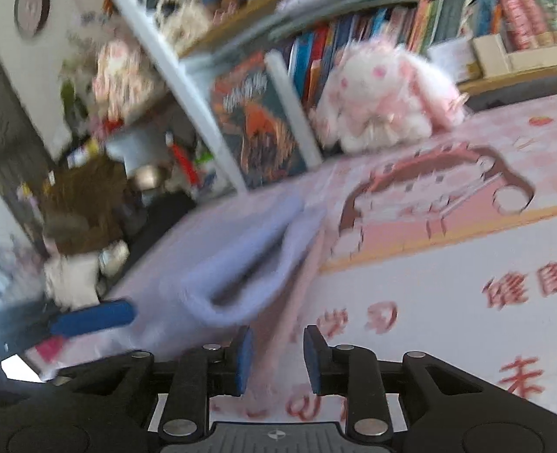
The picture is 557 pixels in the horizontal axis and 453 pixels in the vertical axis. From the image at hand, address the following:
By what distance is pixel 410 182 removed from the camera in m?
0.34

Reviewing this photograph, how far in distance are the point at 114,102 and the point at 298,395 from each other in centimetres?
74.7

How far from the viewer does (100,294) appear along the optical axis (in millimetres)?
599

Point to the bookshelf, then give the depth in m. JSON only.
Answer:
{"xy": [372, 31], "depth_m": 0.492}

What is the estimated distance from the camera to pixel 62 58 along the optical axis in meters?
1.00

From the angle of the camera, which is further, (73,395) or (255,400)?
(255,400)

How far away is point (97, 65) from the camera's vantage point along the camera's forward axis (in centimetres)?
77.6

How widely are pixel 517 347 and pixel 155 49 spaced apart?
722 millimetres

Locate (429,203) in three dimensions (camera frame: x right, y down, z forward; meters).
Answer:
(0.143, -0.024, 0.284)

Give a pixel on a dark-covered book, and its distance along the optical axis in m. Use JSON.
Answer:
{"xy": [259, 122], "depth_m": 0.565}

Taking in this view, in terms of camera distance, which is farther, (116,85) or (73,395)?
(116,85)

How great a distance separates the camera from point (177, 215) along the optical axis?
0.77m

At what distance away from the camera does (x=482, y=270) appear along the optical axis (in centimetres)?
18.2

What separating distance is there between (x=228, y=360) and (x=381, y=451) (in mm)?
54

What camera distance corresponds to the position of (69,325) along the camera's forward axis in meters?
0.15

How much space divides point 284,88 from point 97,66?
653mm

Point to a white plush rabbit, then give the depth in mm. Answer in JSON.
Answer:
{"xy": [380, 100], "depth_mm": 426}

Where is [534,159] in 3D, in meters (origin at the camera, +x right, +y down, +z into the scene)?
(0.256, -0.075, 0.247)

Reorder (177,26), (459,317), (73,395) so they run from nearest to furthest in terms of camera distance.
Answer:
(73,395), (459,317), (177,26)

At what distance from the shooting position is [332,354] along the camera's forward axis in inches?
3.60
